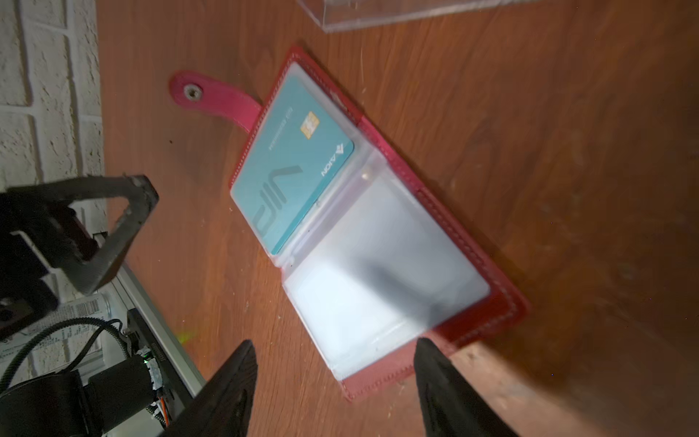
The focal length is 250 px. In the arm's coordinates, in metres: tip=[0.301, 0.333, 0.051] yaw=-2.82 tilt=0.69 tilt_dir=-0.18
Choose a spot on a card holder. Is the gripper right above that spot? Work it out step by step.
Card holder: pixel (502, 302)
Where the gripper would land: (371, 314)
Gap right in the picture ~ 0.052 m
Gap up in the picture ~ 0.018 m
Picture right, in the arm's axes = (cos(yaw), sin(yaw)) = (cos(-2.82), sin(-2.82)) = (-0.949, -0.316)
Picture up, in the arm's axes = (-sin(yaw), cos(yaw)) = (0.316, -0.949)
Move = gap right * picture right + gap up * picture up = 0.052 * (-0.949, -0.316) + 0.018 * (0.316, -0.949) = (-0.044, -0.034) m
New position = tip + move = (0.301, 0.333) + (-0.044, -0.034) = (0.257, 0.299) m
Distance to move = sqrt((-0.044)**2 + (-0.034)**2) = 0.056 m
Lined up (within 0.02 m)? 0.056 >= 0.02, so no
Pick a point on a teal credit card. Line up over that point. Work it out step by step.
Teal credit card: pixel (295, 177)
Where the gripper would land: (371, 314)
Gap right in the picture ~ -0.047 m
Gap up in the picture ~ 0.061 m
Picture right, in the arm's axes = (cos(yaw), sin(yaw)) = (cos(-2.82), sin(-2.82)) = (-0.949, -0.316)
Picture up, in the arm's axes = (-sin(yaw), cos(yaw)) = (0.316, -0.949)
Move = gap right * picture right + gap up * picture up = -0.047 * (-0.949, -0.316) + 0.061 * (0.316, -0.949) = (0.064, -0.043) m
New position = tip + move = (0.301, 0.333) + (0.064, -0.043) = (0.365, 0.290) m
Distance to move = sqrt(0.064**2 + (-0.043)**2) = 0.077 m
Lined up before moving (within 0.02 m)? 0.077 >= 0.02, so no
